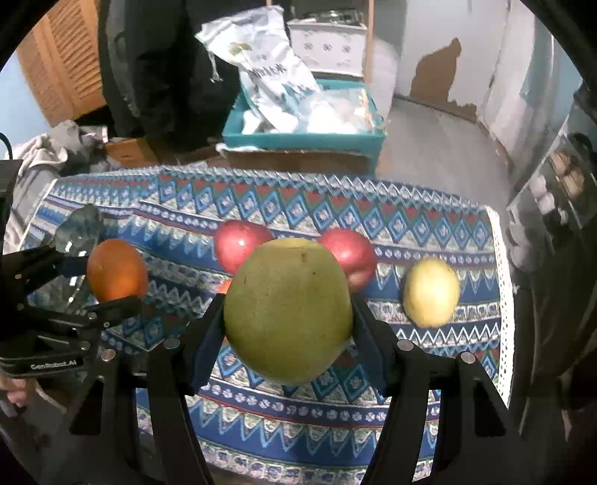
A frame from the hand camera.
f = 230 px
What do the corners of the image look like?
Dark, with black rounded edges
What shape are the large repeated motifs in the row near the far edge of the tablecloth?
Diamonds
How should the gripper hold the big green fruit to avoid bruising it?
Gently, with light, even pressure
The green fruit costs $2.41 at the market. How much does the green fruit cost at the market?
The green fruit costs $2.41.
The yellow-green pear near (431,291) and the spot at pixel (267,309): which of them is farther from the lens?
The yellow-green pear near (431,291).
